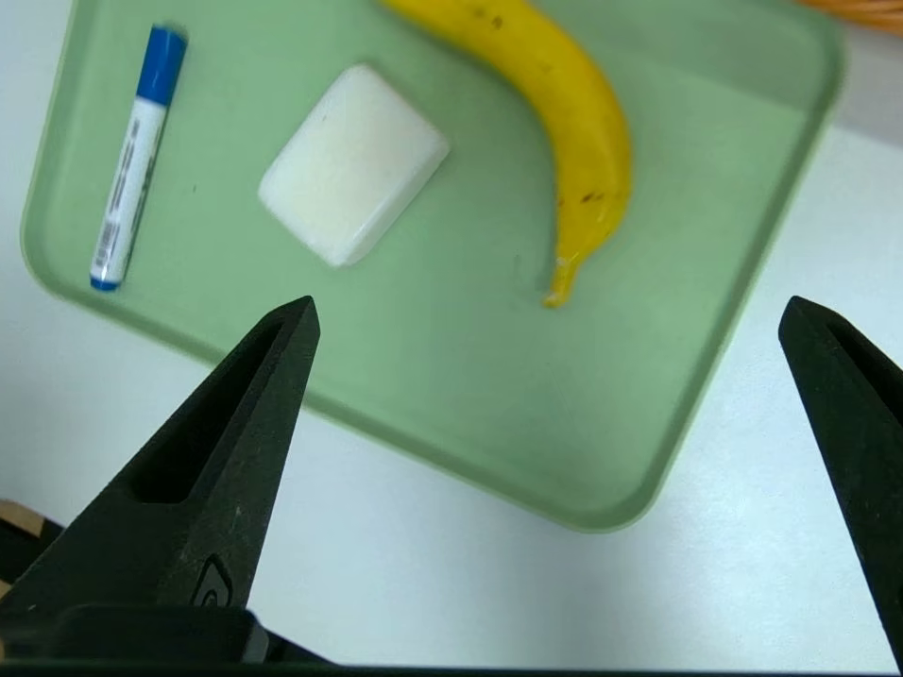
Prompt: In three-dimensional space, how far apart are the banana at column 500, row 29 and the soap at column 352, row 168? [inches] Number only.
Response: 3.6

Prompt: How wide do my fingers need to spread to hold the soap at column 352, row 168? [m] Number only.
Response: 0.084

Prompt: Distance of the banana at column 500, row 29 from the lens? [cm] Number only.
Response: 26.2

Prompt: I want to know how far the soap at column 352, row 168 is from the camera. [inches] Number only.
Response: 11.4

